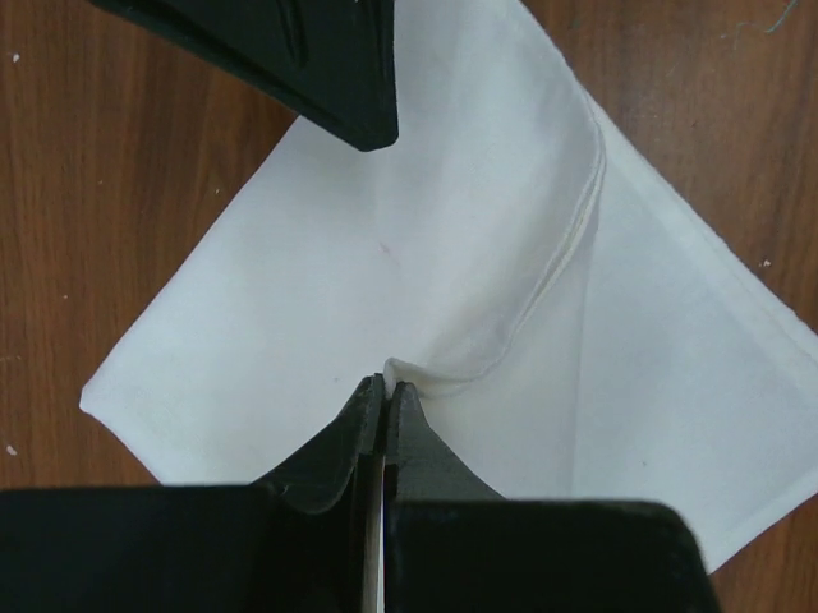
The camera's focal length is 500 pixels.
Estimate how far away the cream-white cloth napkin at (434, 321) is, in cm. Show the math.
Physical size ≈ 25.2 cm
Opposite edges: (257, 172), (721, 563)
Size in the image = √((721 - 257)² + (563 - 172)²) = 607 px
Depth = focal length · physical size / size in the image = 500 · 25.2 / 607 = 20.8 cm
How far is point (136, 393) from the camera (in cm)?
23.5
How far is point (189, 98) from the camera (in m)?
0.21
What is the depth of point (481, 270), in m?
0.20
